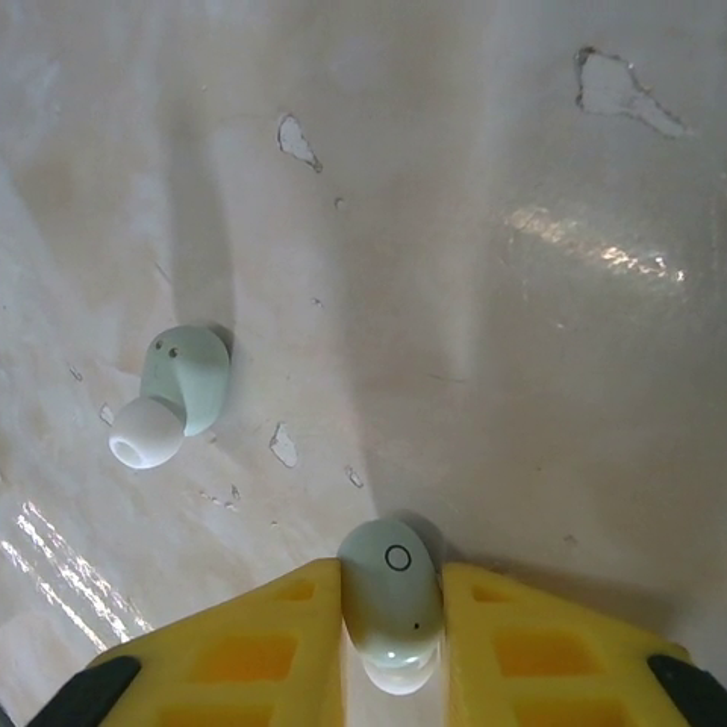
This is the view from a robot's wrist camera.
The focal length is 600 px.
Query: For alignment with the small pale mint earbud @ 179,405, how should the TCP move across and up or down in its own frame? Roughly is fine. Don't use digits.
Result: left four centimetres, up two centimetres
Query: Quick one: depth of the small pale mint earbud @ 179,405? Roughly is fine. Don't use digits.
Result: eleven centimetres
